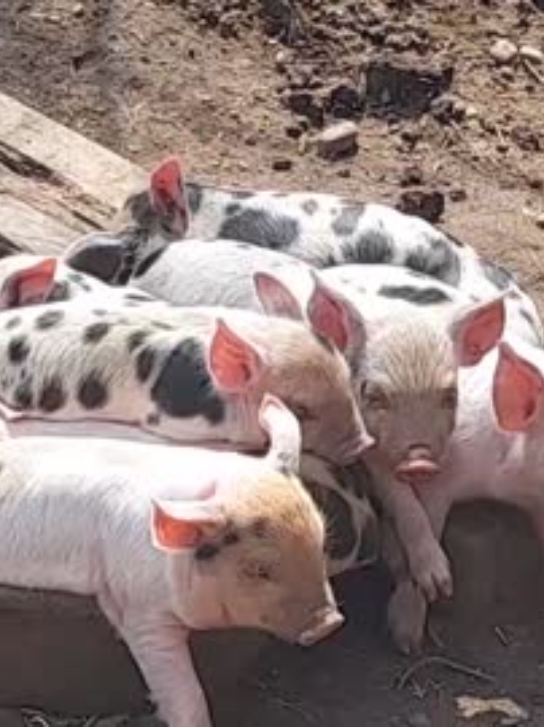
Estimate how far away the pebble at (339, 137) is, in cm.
612.9
